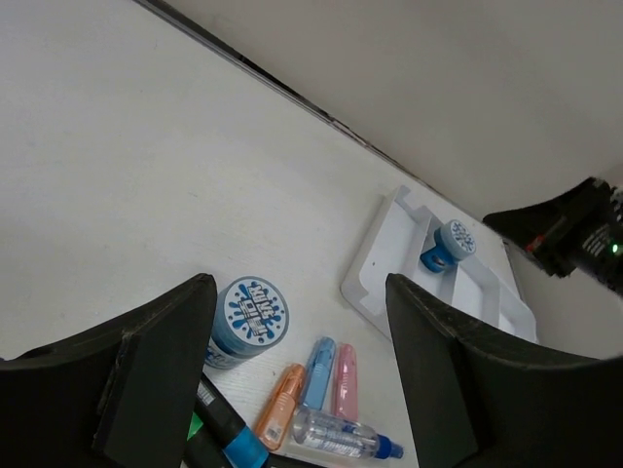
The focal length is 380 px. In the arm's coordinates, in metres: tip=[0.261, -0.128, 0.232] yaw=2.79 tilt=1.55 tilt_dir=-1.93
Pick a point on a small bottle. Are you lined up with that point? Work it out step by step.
Small bottle: at (321, 431)
Going straight down, the gripper lands at: (138, 403)
Offset right in the picture ~ 0.162 m
Offset up in the picture ~ -0.004 m
Picture right, in the arm's axes = (cos(yaw), sin(yaw)) = (cos(2.79), sin(2.79)) = (-0.939, 0.344)
Picture up, in the arm's axes = (-sin(yaw), cos(yaw)) = (-0.344, -0.939)
Move = offset right * picture right + offset up * picture up = 0.162 * (-0.939, 0.344) + (-0.004) * (-0.344, -0.939) = (-0.151, 0.059) m
Goal = tip + move = (0.261, -0.128) + (-0.151, 0.059) = (0.110, -0.069) m
Distance to move = sqrt((-0.151)**2 + 0.059**2) = 0.162 m
Lined up (within 0.02 m)? 0.162 >= 0.02, so no
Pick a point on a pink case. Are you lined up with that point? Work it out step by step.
Pink case: at (345, 409)
Going straight down, the gripper lands at: (138, 403)
Offset right in the picture ~ 0.202 m
Offset up in the picture ~ 0.023 m
Picture right, in the arm's axes = (cos(yaw), sin(yaw)) = (cos(2.79), sin(2.79)) = (-0.939, 0.344)
Picture up, in the arm's axes = (-sin(yaw), cos(yaw)) = (-0.344, -0.939)
Move = offset right * picture right + offset up * picture up = 0.202 * (-0.939, 0.344) + 0.023 * (-0.344, -0.939) = (-0.198, 0.048) m
Goal = tip + move = (0.261, -0.128) + (-0.198, 0.048) = (0.063, -0.080) m
Distance to move = sqrt((-0.198)**2 + 0.048**2) = 0.204 m
Lined up (within 0.02 m)? 0.204 >= 0.02, so no
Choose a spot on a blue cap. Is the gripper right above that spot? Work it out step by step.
Blue cap: at (387, 448)
Going straight down, the gripper lands at: (138, 403)
Offset right in the picture ~ 0.244 m
Offset up in the picture ~ -0.013 m
Picture right, in the arm's axes = (cos(yaw), sin(yaw)) = (cos(2.79), sin(2.79)) = (-0.939, 0.344)
Picture up, in the arm's axes = (-sin(yaw), cos(yaw)) = (-0.344, -0.939)
Move = offset right * picture right + offset up * picture up = 0.244 * (-0.939, 0.344) + (-0.013) * (-0.344, -0.939) = (-0.225, 0.096) m
Goal = tip + move = (0.261, -0.128) + (-0.225, 0.096) = (0.036, -0.032) m
Distance to move = sqrt((-0.225)**2 + 0.096**2) = 0.245 m
Lined up (within 0.02 m)? 0.245 >= 0.02, so no
